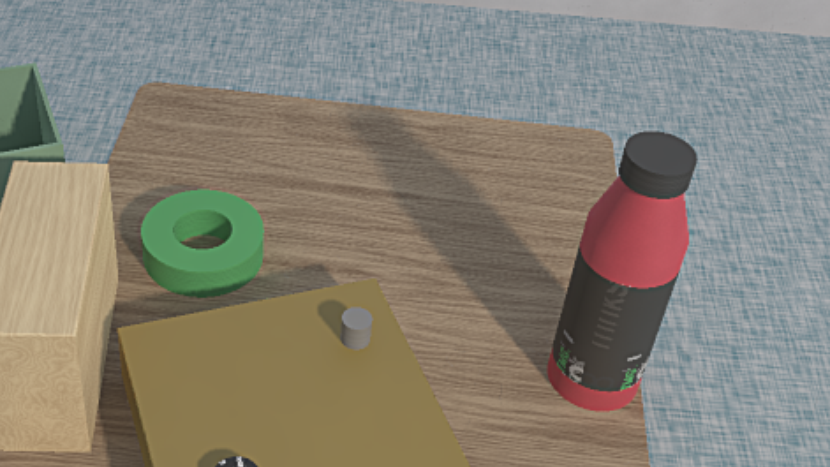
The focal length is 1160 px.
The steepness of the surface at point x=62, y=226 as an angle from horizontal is 0 degrees.
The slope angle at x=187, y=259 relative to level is 1 degree.
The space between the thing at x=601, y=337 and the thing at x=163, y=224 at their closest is 0.160 m.
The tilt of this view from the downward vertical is 48 degrees.
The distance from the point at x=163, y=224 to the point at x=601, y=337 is 0.238 m.
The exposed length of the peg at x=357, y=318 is 0.014 m.
